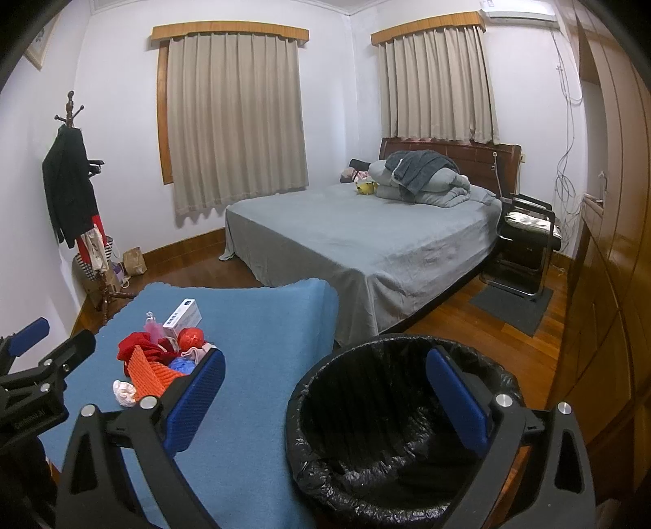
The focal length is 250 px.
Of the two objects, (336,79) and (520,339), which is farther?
(336,79)

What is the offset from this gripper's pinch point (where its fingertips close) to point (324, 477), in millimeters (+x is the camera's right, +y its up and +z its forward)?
(-2, -178, 76)

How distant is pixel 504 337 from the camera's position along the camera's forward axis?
104.3 cm

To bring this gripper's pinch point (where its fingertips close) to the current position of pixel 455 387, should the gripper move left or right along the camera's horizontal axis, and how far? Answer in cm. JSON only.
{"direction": "right", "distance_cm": 5.0}

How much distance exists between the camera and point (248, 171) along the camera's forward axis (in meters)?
2.422

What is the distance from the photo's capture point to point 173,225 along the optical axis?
2193mm

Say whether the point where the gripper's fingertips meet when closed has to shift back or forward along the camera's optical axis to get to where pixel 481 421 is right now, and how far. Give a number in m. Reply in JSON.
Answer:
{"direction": "back", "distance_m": 0.068}

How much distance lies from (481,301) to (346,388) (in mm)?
1320

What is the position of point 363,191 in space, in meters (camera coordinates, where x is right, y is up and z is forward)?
(0.332, 0.754, 2.102)

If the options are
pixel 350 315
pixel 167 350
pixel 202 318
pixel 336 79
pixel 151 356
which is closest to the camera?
pixel 151 356

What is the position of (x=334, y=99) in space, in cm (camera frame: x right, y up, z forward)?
(11.1, 236.5, 270.2)

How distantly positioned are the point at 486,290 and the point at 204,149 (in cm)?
272.2

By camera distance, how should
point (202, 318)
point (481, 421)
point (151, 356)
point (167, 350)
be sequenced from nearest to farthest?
point (481, 421) → point (151, 356) → point (167, 350) → point (202, 318)

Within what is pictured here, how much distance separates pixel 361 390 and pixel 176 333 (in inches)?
14.66

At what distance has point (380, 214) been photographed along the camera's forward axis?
4.698 ft

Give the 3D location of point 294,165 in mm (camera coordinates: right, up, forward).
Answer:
(-365, 1315, 2717)

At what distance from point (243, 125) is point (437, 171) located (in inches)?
77.08

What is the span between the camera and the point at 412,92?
2.141 metres

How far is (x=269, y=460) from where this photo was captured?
0.251 metres

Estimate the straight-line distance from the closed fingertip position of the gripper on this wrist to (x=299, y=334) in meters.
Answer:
0.361

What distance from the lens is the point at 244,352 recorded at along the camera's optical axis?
43.5 cm

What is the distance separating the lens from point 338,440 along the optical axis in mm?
365

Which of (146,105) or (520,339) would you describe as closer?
(520,339)

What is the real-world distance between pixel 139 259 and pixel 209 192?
38.92 inches

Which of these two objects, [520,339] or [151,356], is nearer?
[151,356]

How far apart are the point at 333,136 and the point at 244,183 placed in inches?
54.93

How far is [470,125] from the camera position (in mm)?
1837
